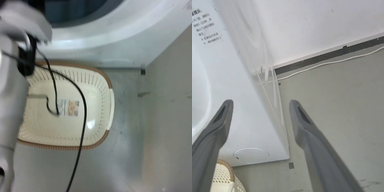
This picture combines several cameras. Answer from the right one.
Q: The point at (284, 146) or the washing machine at (203, 80), farther from camera?
A: point at (284, 146)
Q: Depth of the point at (215, 31) from the viewer, in cm?
A: 18.3
Q: Give me the depth of the point at (302, 64). Use cm.
A: 85.8
Q: Farther one, the point at (260, 5) or the point at (349, 66)?
A: point at (349, 66)
Q: Which of the two, the point at (236, 24) or the point at (206, 152), is further from the camera?
A: point at (236, 24)
Q: How far is the point at (284, 146) away from the point at (236, 24), in cm?
A: 34.5
